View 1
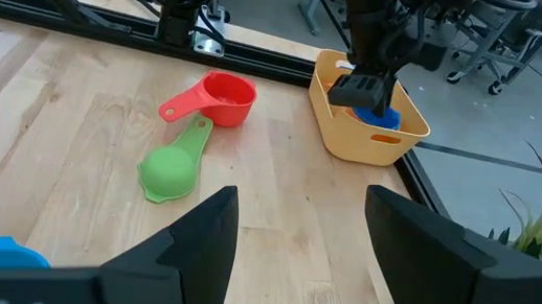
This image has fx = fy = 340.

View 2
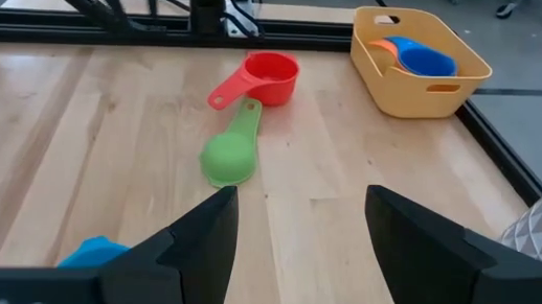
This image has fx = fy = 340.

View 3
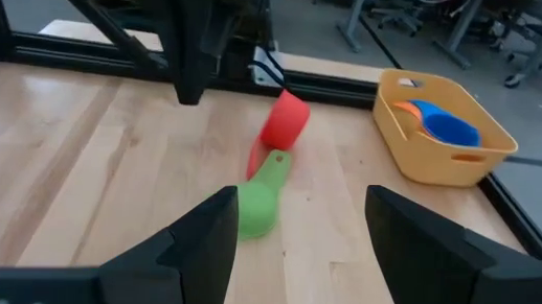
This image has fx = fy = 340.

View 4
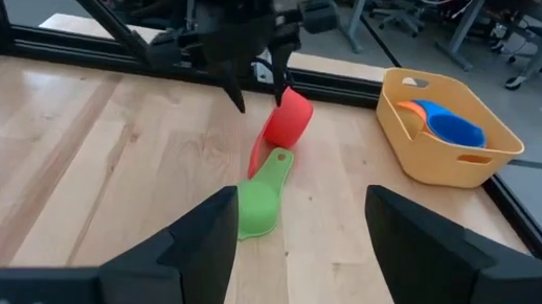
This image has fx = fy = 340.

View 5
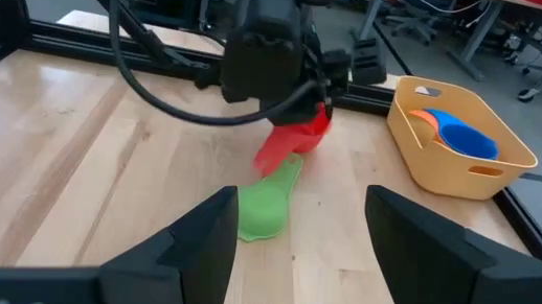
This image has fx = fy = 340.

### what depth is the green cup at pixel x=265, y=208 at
Approximately 33.6 centimetres.

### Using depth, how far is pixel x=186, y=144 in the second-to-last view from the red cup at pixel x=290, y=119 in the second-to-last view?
It comes to 13.4 centimetres.

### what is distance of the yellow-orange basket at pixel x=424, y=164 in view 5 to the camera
Maybe 44.0 centimetres.

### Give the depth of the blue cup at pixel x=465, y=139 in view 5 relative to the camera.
The blue cup at pixel x=465, y=139 in view 5 sits about 47.2 centimetres away.

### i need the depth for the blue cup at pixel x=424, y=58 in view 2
About 48.1 centimetres.

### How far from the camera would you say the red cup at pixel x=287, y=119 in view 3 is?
Approximately 42.6 centimetres.

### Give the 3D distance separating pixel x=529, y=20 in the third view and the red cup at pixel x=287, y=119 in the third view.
Looks like 404.1 centimetres.

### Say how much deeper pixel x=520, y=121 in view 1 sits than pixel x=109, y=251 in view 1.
Roughly 289.8 centimetres.

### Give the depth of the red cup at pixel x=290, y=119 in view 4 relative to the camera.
41.8 centimetres, roughly.

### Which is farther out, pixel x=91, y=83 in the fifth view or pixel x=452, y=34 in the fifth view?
Pixel x=452, y=34 in the fifth view, I'd say.

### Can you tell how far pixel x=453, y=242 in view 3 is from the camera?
The camera is 6.8 centimetres from pixel x=453, y=242 in view 3.

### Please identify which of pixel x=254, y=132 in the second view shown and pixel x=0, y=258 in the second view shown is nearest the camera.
Pixel x=0, y=258 in the second view shown, I think.

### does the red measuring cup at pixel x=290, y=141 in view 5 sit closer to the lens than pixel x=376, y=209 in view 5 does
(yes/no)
no

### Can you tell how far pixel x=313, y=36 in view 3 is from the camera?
It's about 322.7 centimetres away.

